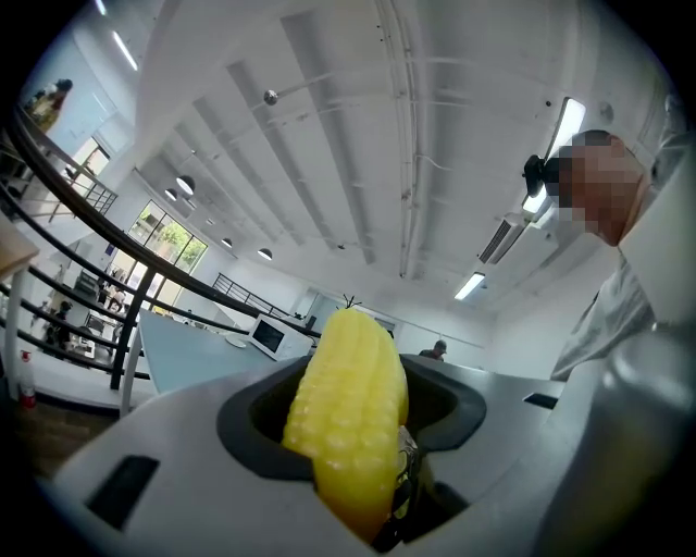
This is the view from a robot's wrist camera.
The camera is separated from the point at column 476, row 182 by 5.7ft.
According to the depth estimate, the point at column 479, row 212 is 6.8ft from the camera.
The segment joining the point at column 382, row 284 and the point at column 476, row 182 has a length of 12.2ft.
